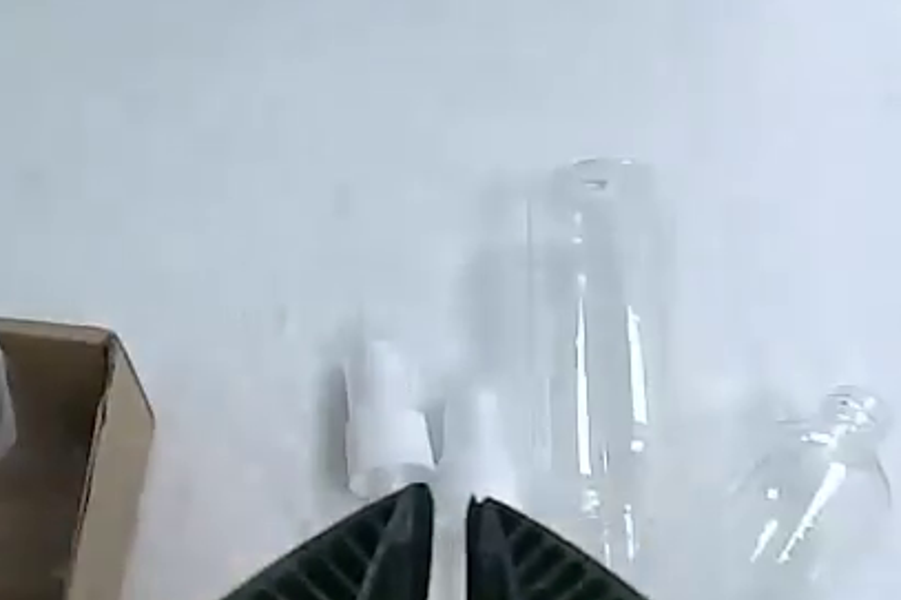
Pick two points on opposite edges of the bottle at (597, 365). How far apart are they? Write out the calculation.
True span ~ 3.8 cm
Edge pixels: (532, 365), (660, 365)
Span in pixels = 660 - 532 = 128 px
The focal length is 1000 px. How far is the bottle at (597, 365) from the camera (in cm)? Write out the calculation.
Depth = focal length * true span / span in pixels = 1000 * 3.8 / 128 = 29.7 cm
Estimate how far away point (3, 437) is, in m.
0.264
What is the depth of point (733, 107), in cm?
33.6
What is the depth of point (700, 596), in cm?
27.3
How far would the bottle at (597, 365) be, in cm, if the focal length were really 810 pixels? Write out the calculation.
Depth = focal length * true span / span in pixels = 810 * 3.8 / 128 = 24.0 cm
